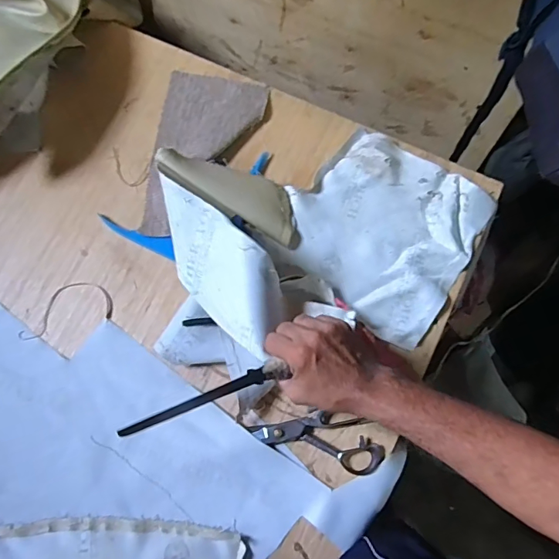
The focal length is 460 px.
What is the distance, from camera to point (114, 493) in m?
0.558

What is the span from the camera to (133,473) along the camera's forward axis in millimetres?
563

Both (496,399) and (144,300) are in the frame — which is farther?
(496,399)

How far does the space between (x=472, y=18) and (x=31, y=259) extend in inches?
26.10

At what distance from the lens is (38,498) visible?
1.825ft

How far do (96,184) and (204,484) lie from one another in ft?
1.449

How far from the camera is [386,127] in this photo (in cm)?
84.8

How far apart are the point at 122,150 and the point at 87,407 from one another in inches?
14.41

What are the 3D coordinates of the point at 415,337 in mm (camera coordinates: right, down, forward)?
(180, 78, 598)

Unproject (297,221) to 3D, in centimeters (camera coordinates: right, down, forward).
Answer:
(2.6, -7.9, 64.1)

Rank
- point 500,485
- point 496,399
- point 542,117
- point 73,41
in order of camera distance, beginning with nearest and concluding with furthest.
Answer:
point 500,485 → point 542,117 → point 73,41 → point 496,399

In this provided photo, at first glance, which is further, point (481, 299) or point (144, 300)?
point (481, 299)

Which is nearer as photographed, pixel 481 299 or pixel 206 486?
pixel 206 486

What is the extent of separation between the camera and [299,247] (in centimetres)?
63.4

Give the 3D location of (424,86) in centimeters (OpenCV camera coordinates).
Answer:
(22.8, -29.9, 73.2)

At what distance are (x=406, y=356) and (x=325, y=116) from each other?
1.201ft

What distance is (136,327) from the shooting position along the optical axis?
61.2cm

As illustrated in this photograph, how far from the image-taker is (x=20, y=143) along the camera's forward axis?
2.304ft

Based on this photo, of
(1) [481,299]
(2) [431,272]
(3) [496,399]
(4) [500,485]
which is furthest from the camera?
(1) [481,299]

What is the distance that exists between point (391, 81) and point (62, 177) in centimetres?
52.8

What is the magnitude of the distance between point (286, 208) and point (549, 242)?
41.73 inches

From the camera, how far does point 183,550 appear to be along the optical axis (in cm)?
53.2

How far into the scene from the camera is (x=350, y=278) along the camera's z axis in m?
0.627
